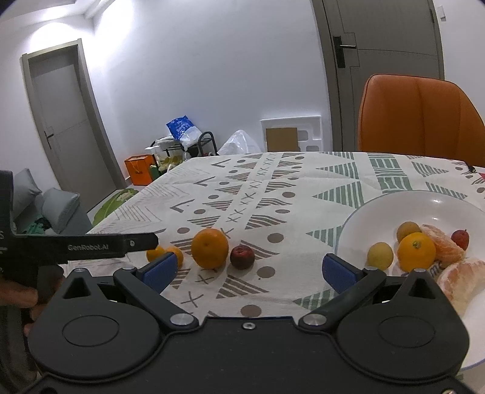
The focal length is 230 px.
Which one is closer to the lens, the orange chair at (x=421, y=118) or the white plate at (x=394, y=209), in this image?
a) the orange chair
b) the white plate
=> b) the white plate
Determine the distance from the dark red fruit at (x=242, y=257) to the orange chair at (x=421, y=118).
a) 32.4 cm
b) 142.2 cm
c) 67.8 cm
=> c) 67.8 cm
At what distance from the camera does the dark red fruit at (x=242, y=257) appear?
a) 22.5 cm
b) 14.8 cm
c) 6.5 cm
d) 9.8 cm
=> a) 22.5 cm
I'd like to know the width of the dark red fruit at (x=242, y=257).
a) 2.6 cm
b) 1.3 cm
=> a) 2.6 cm
